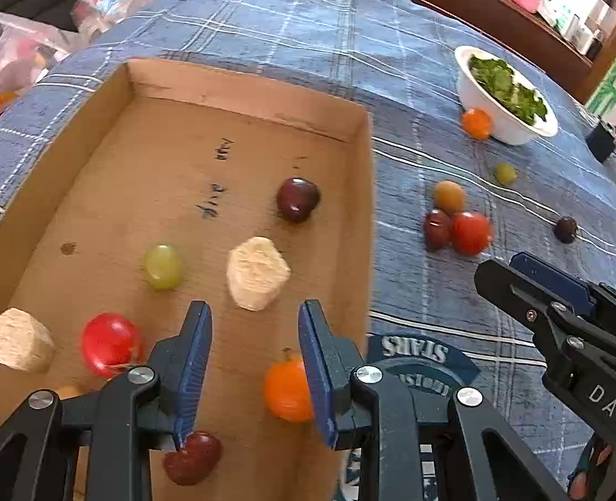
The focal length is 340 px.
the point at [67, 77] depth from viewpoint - 9.2in
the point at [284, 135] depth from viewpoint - 10.1in
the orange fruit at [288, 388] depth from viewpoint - 5.8in
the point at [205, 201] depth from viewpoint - 8.4in
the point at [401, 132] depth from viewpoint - 11.6in
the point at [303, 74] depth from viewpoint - 10.8in
